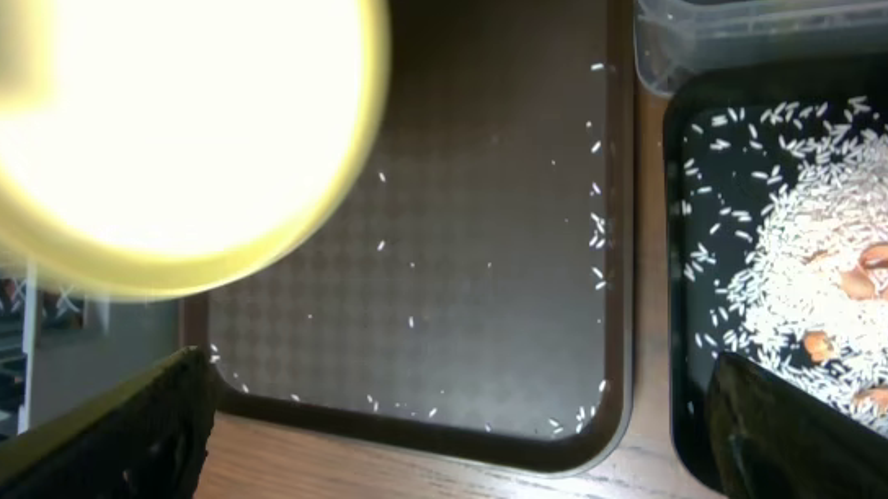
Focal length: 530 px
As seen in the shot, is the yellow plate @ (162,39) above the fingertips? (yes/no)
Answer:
Yes
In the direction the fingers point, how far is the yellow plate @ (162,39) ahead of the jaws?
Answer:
About 13 cm
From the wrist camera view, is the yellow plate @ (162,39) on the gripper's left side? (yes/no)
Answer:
Yes
